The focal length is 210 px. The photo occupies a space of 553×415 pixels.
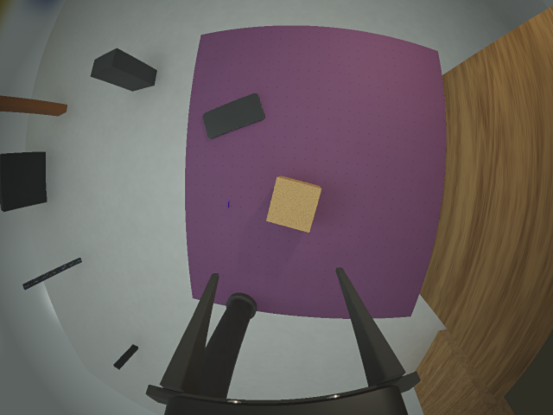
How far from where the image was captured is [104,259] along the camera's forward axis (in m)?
1.630

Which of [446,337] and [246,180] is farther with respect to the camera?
[446,337]

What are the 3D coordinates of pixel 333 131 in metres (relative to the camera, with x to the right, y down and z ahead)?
(0.131, -0.175, 0.464)

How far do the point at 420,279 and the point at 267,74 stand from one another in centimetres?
68.6

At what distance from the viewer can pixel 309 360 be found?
149.8 cm

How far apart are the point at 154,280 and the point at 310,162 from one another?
171.4cm

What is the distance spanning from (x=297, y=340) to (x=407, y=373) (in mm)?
1314

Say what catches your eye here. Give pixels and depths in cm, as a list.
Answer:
- phone (233, 116): 47.9 cm
- box (294, 203): 42.2 cm

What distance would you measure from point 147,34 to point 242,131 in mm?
1828

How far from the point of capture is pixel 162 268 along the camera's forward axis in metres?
1.518

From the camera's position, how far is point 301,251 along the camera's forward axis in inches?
20.59

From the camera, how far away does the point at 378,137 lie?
45.1 centimetres

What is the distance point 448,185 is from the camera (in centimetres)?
54.8

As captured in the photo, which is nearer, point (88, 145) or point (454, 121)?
point (454, 121)

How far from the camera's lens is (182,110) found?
127.7cm

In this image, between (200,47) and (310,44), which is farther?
(200,47)

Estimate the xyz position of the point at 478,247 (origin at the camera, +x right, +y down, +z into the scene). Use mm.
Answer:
(535, 107, 384)

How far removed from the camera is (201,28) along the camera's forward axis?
3.763 ft
